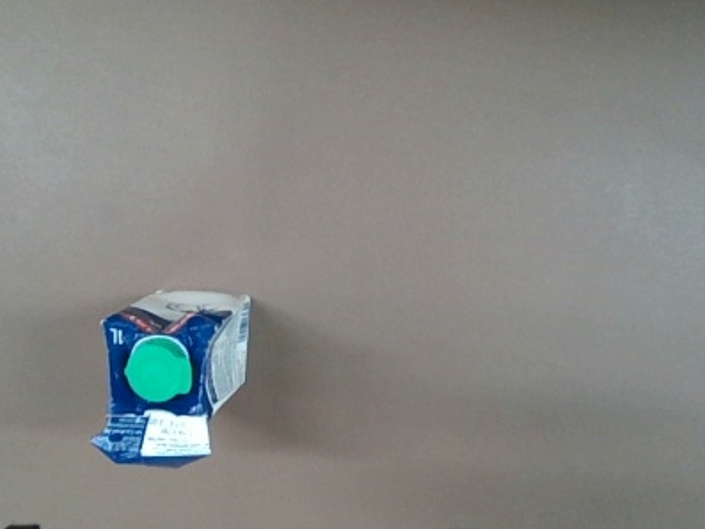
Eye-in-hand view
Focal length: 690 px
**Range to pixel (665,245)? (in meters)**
0.559 m.

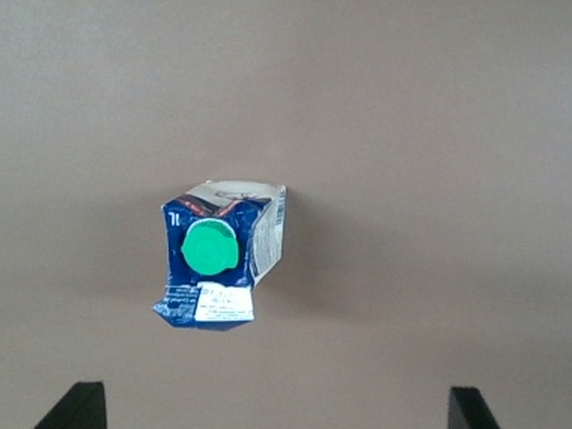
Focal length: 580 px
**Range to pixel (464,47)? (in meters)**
0.514 m.

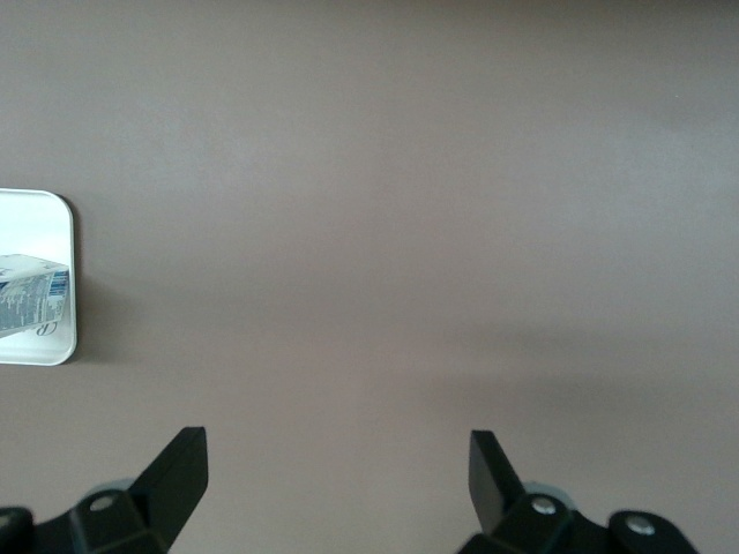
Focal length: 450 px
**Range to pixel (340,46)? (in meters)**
0.523 m.

